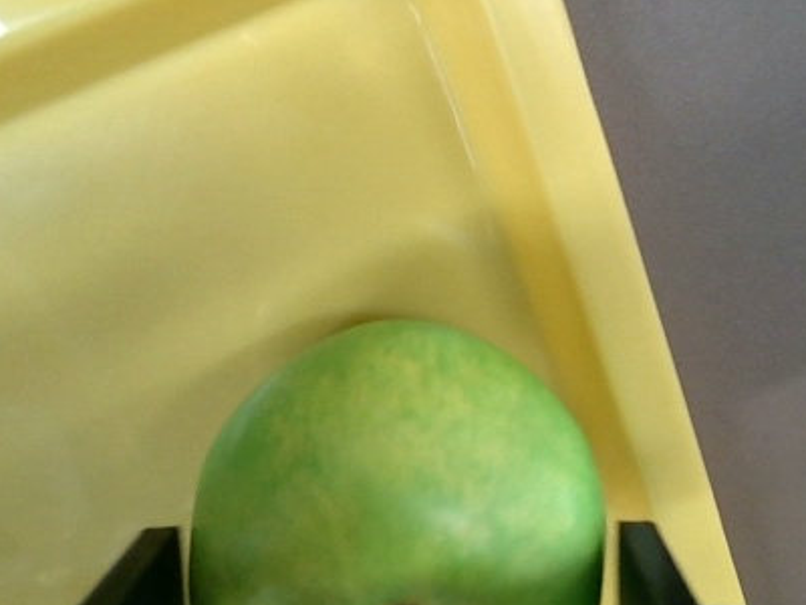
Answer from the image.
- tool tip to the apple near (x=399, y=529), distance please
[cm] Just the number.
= 4
